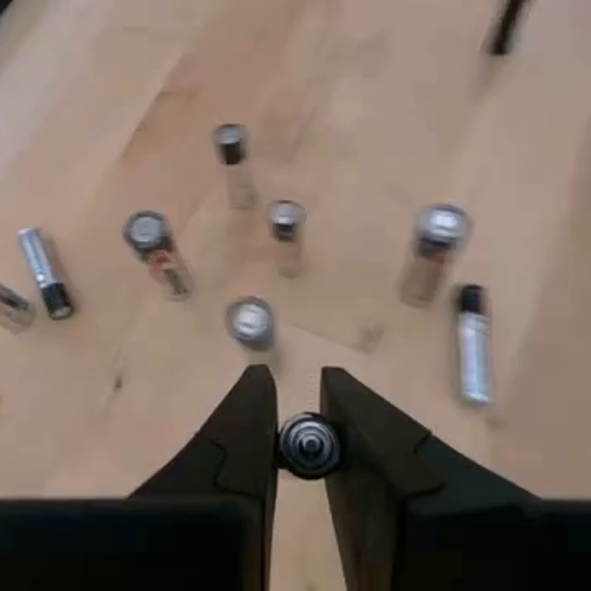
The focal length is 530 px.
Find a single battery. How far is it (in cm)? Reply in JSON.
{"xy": [304, 444], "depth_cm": 8.7}
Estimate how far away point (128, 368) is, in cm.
20.6
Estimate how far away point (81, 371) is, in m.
0.21
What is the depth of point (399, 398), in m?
0.19
